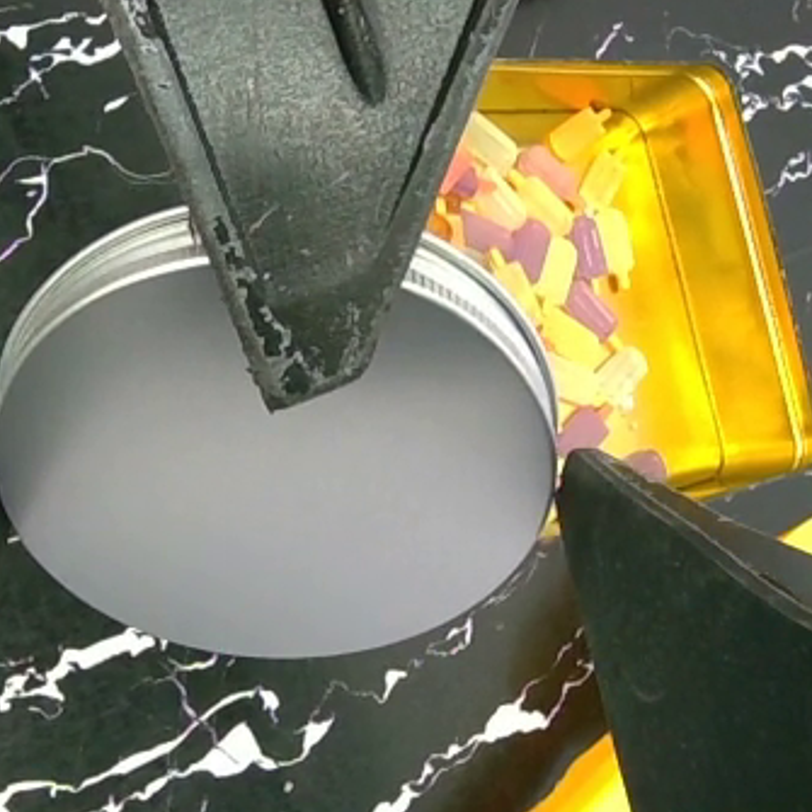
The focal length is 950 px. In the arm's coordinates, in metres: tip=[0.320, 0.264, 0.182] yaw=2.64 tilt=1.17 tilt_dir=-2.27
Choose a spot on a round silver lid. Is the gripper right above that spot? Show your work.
Round silver lid: pixel (236, 556)
Where the gripper would land: (281, 470)
Gap right in the picture ≈ -0.007 m
Gap up in the picture ≈ -0.013 m
Picture right, in the arm's axes = (cos(yaw), sin(yaw)) = (cos(2.64), sin(2.64)) = (-0.877, 0.481)
Picture up, in the arm's axes = (-sin(yaw), cos(yaw)) = (-0.481, -0.877)
Move = gap right × picture right + gap up × picture up = -0.007 × (-0.877, 0.481) + (-0.013) × (-0.481, -0.877) = (0.012, 0.008) m
New position = tip + move = (0.320, 0.264) + (0.012, 0.008) = (0.332, 0.272) m
Length of the move = √(0.012² + 0.008²) = 0.014 m
Lined up (within 0.02 m)? 0.014 < 0.02, so yes
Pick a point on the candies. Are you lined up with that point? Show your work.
Candies: pixel (549, 243)
Where the gripper would land: (281, 470)
Gap right in the picture ≈ 0.188 m
Gap up in the picture ≈ 0.121 m
Picture right, in the arm's axes = (cos(yaw), sin(yaw)) = (cos(2.64), sin(2.64)) = (-0.877, 0.481)
Picture up, in the arm's axes = (-sin(yaw), cos(yaw)) = (-0.481, -0.877)
Move = gap right × picture right + gap up × picture up = 0.188 × (-0.877, 0.481) + 0.121 × (-0.481, -0.877) = (-0.223, -0.016) m
New position = tip + move = (0.320, 0.264) + (-0.223, -0.016) = (0.097, 0.248) m
Length of the move = √((-0.223)² + (-0.016)²) = 0.224 m
Lined up (within 0.02 m)? 0.224 ≥ 0.02, so no
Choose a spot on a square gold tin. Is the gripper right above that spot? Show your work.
Square gold tin: pixel (733, 277)
Where the gripper would land: (281, 470)
Gap right in the picture ≈ 0.263 m
Gap up in the picture ≈ 0.109 m
Picture right, in the arm's axes = (cos(yaw), sin(yaw)) = (cos(2.64), sin(2.64)) = (-0.877, 0.481)
Picture up, in the arm's axes = (-sin(yaw), cos(yaw)) = (-0.481, -0.877)
Move = gap right × picture right + gap up × picture up = 0.263 × (-0.877, 0.481) + 0.109 × (-0.481, -0.877) = (-0.283, 0.031) m
New position = tip + move = (0.320, 0.264) + (-0.283, 0.031) = (0.037, 0.295) m
Length of the move = √((-0.283)² + 0.031²) = 0.285 m
Lined up (within 0.02 m)? 0.285 ≥ 0.02, so no
